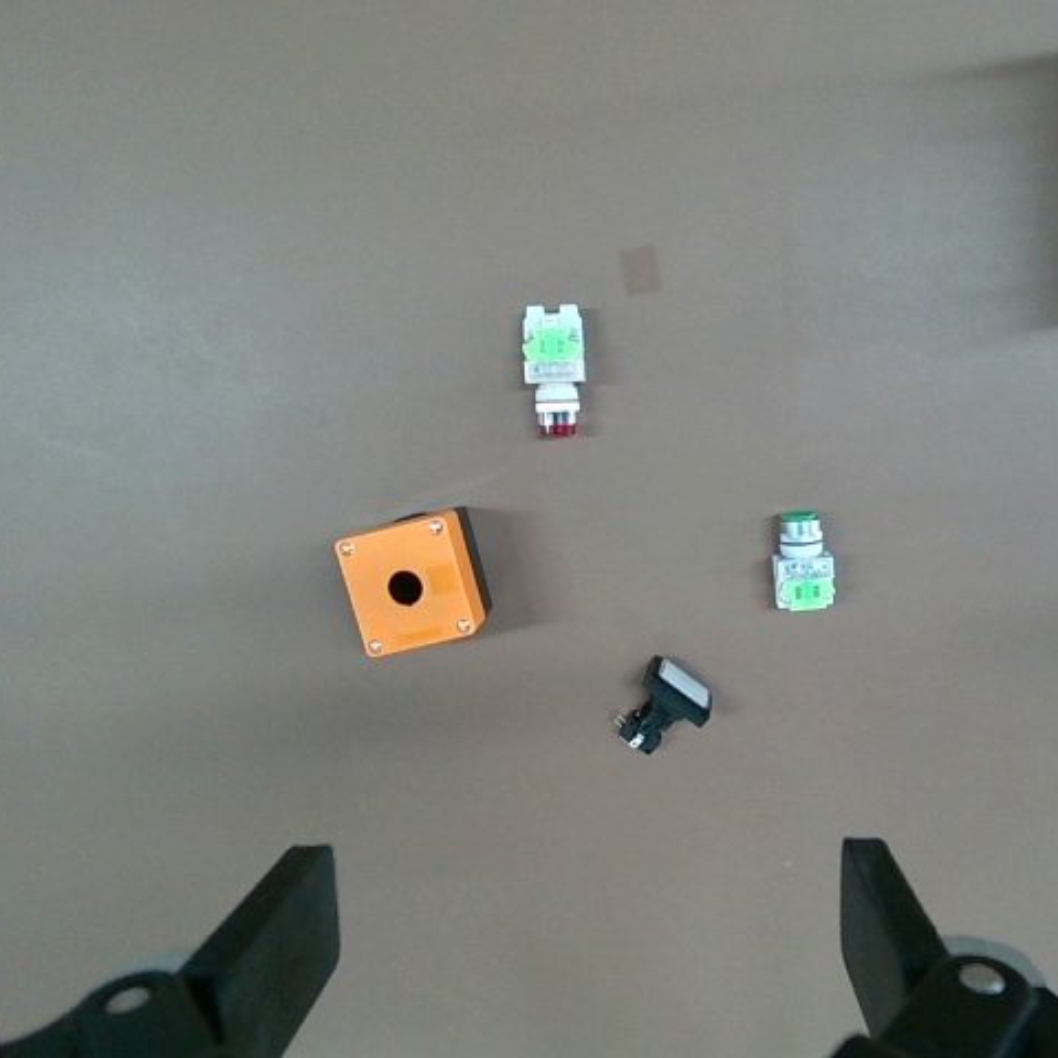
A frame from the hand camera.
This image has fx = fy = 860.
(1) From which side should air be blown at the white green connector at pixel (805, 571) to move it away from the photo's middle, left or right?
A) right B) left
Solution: B
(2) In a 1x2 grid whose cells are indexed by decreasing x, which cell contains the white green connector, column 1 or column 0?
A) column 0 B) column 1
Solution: A
